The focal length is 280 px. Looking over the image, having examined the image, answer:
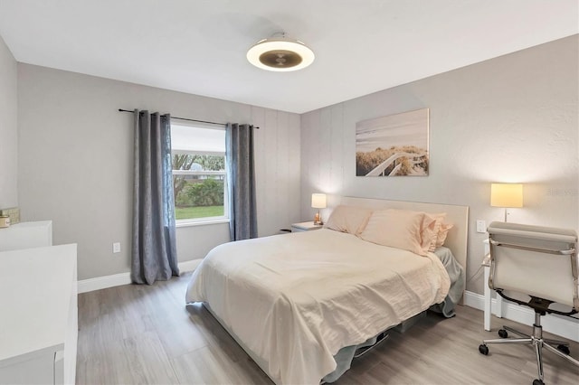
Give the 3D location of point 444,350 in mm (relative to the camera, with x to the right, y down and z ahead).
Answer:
(1178, 1199, 2102)

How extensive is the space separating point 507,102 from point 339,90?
1.79 meters

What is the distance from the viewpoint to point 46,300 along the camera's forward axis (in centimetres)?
109

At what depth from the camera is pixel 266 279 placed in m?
1.91

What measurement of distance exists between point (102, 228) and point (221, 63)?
91.4 inches

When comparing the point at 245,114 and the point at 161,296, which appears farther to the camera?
the point at 245,114

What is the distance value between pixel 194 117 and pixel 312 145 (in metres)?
1.92

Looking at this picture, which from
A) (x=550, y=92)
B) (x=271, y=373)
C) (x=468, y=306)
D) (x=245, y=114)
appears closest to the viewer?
(x=271, y=373)

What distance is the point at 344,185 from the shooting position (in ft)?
13.6

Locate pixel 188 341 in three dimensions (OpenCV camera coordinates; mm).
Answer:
(-805, 1188, 2209)

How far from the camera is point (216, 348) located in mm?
2117

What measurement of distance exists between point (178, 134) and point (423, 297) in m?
3.49

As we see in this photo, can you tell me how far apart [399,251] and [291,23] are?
2.14 metres

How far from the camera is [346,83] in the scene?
3.32m

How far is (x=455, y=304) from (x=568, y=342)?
79 centimetres

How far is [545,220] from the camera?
7.75 ft

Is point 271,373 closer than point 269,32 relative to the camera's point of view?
Yes

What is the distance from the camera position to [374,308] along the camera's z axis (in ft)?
6.31

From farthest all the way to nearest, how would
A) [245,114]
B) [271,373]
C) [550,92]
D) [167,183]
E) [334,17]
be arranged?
[245,114] → [167,183] → [550,92] → [334,17] → [271,373]

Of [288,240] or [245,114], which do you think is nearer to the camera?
[288,240]

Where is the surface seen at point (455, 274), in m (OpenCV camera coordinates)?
(1.63, 0.81, 2.72)

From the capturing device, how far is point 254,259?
2.30 m

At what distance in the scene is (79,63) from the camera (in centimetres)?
278
